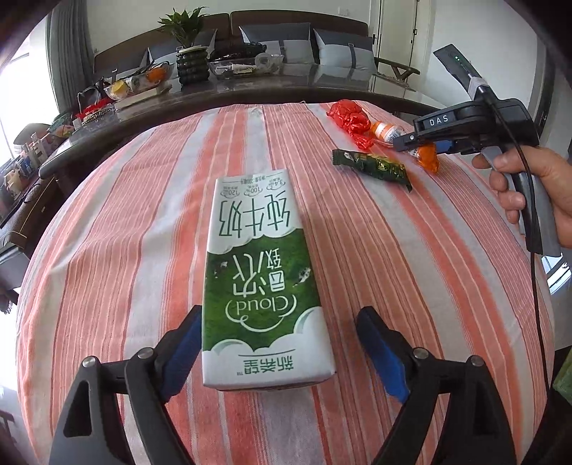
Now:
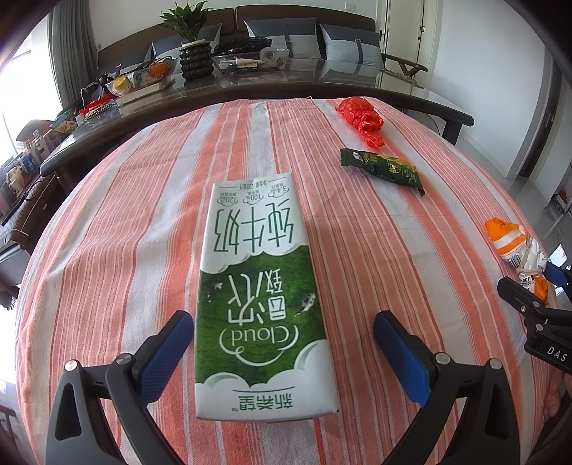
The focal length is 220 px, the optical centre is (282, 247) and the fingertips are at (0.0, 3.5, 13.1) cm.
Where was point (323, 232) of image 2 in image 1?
[316, 223]
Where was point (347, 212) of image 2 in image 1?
[338, 205]
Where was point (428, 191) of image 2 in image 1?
[416, 186]
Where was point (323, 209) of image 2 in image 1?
[316, 203]
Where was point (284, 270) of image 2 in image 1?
[282, 249]
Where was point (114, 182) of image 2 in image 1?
[117, 182]
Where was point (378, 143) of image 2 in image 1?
[367, 144]
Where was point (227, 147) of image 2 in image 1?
[226, 149]
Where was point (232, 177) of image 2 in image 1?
[232, 175]
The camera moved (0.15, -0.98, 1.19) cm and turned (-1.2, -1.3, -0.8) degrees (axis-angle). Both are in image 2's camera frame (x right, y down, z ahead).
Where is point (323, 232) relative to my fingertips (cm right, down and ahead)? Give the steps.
Same point in image 1: (316, 223)
Lens distortion: small
Corrected for the turn = (316, 223) rotated by (1.2, 1.3, 0.8) degrees = (322, 219)
Parallax in y = 219 - 232 = -13 px
Pixels from centre = 219 - 247 = -28 px
Depth = (focal length * move down - pixels from centre * move ahead) / parallax = (220 * (-0.98) - (-28) * 1.19) / (-13) = (-215.6 - (-33.32)) / (-13) = -182.28 / (-13) = 14.0 cm
Right of the camera = (x - centre x) * depth / focal length = (323 - 282) * 14.0 / 220 = 2.6 cm
Down from the camera = (y - centre y) * depth / focal length = (232 - 247) * 14.0 / 220 = -1.0 cm
From the fingertips = (right, down, depth) - fingertips = (2.6, -1.0, 14.0) - (0.0, 3.5, 13.1) = (2.6, -4.5, 0.9) cm
Would closing now pinch that exact spot? no
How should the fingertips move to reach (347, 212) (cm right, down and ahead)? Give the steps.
Same point in image 1: (338, 205)
Lens distortion: small
Corrected for the turn = (338, 205) rotated by (1.2, 1.3, 0.8) degrees = (344, 201)
Parallax in y = 201 - 212 = -11 px
Pixels from centre = 201 - 247 = -46 px
Depth = (focal length * move down - pixels from centre * move ahead) / parallax = (220 * (-0.98) - (-46) * 1.19) / (-11) = (-215.6 - (-54.74)) / (-11) = -160.86 / (-11) = 14.6 cm
Right of the camera: about 4.5 cm
Down from the camera: about -2.4 cm
From the fingertips = (right, down, depth) - fingertips = (4.5, -2.4, 14.6) - (0.0, 3.5, 13.1) = (4.5, -5.9, 1.5) cm
Would closing now pinch that exact spot? no
